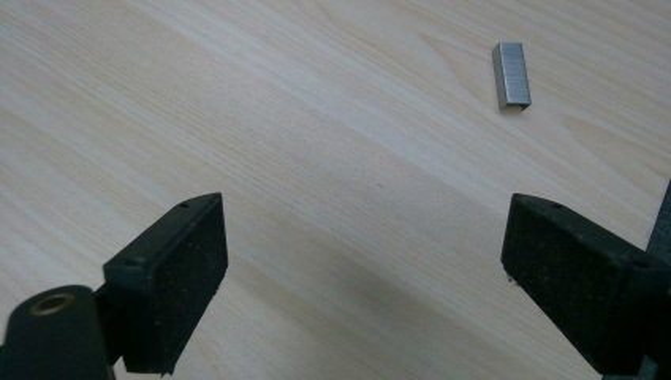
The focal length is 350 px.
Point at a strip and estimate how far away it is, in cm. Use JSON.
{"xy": [510, 75], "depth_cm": 17.5}
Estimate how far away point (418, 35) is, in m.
0.19
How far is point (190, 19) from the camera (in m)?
0.19
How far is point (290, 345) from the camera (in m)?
0.15
